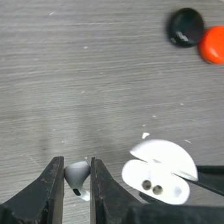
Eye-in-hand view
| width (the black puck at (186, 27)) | 1.9 in |
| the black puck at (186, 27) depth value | 12.2 in |
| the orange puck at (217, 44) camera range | 12.7 in |
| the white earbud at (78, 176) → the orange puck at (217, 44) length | 11.3 in |
